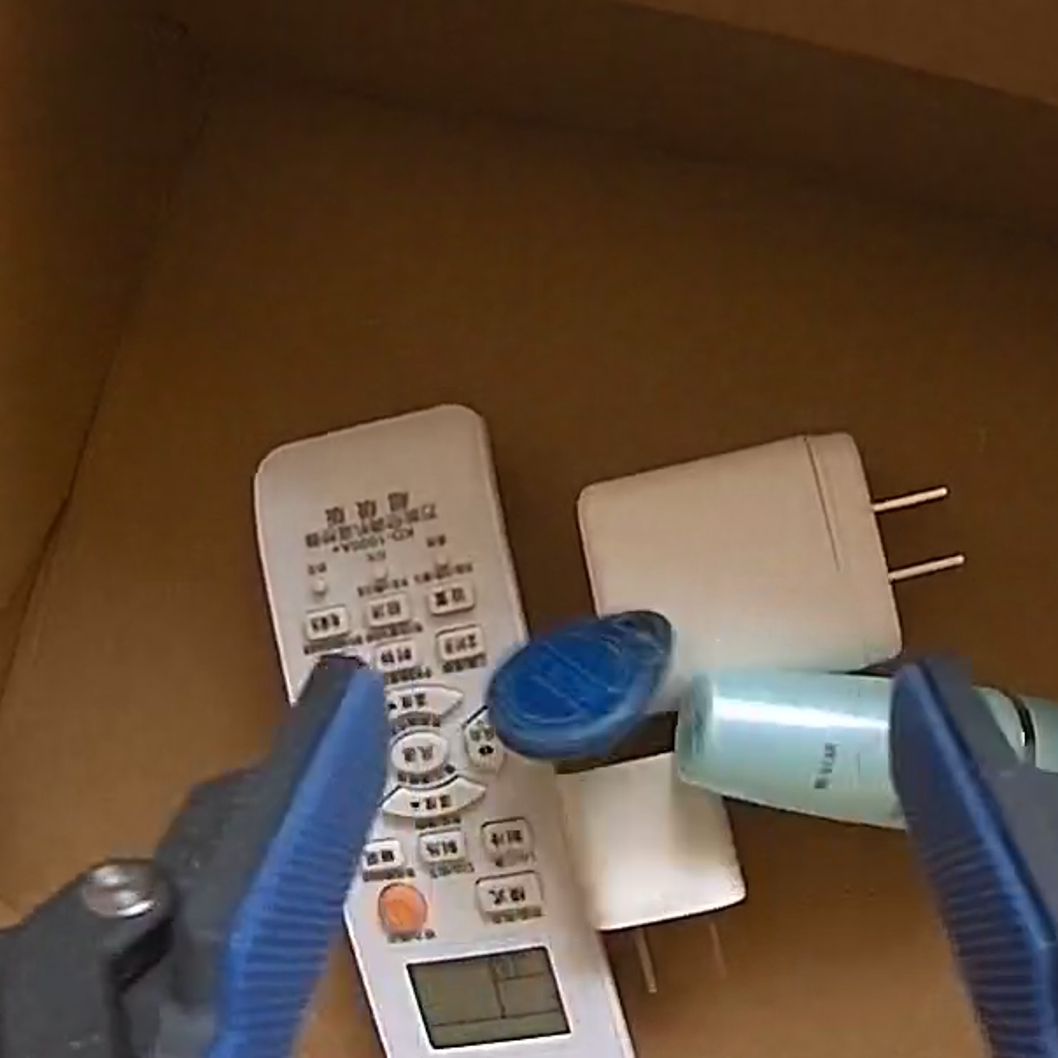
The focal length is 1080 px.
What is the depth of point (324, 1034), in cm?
19.0
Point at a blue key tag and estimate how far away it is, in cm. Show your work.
Location: (575, 682)
Edges: (488, 710), (666, 672)
Size in pixels = √((666 - 488)² + (710 - 672)²) = 182 px
True size ≈ 2.9 cm
Distance = focal length · true size / size in pixels = 1080 · 2.9 / 182 = 17.2 cm
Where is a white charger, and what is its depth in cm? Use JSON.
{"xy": [752, 568], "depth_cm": 18.1}
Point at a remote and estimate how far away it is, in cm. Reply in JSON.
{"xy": [426, 726], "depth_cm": 18.5}
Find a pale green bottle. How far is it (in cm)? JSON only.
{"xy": [841, 745], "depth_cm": 16.3}
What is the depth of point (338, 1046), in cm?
18.9
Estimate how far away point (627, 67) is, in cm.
19.4
